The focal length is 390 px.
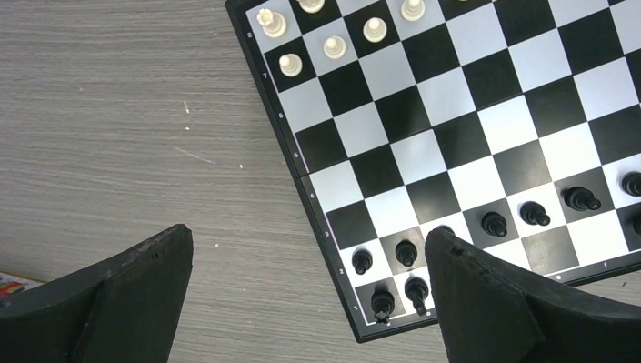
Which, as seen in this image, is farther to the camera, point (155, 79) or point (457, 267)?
point (155, 79)

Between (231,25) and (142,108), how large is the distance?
0.104 m

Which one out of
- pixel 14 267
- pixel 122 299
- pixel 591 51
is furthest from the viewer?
pixel 14 267

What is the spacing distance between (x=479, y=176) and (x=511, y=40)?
93 mm

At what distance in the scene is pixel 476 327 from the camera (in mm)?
103

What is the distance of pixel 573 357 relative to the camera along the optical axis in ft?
0.213

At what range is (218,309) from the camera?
34.7 cm

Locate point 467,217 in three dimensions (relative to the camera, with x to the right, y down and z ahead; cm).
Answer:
(10.6, 2.6, 28.3)

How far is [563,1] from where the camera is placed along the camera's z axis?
25.4cm

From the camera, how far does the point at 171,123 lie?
32.9cm

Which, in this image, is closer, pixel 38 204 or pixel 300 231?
pixel 300 231

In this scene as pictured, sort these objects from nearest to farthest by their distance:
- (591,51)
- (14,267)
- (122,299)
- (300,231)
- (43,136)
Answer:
(122,299), (591,51), (300,231), (43,136), (14,267)

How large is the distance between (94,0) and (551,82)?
0.358 meters

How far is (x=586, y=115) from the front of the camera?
0.261 metres

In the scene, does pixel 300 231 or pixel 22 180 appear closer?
pixel 300 231

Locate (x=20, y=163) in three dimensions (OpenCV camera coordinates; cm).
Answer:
(-28.1, -1.7, 36.0)

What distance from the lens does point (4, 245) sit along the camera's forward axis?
37.7 cm

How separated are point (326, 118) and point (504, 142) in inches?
4.90

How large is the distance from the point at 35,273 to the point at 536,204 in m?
0.446

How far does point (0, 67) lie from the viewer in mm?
349

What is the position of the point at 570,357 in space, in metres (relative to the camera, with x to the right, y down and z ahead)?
(0.042, 0.030, 0.066)

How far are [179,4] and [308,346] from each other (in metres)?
0.303

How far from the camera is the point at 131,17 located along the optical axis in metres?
0.321
